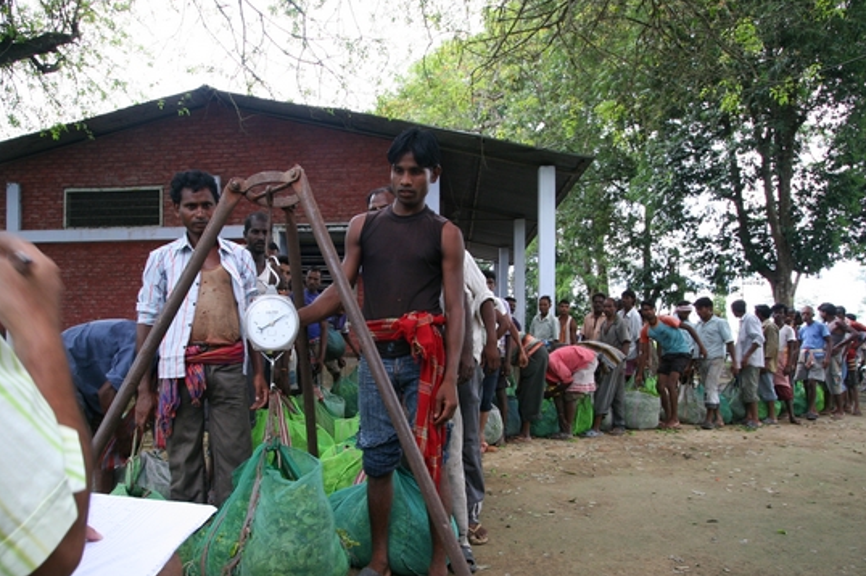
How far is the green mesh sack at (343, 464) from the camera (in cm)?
383.2
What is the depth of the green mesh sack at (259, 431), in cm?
462.9
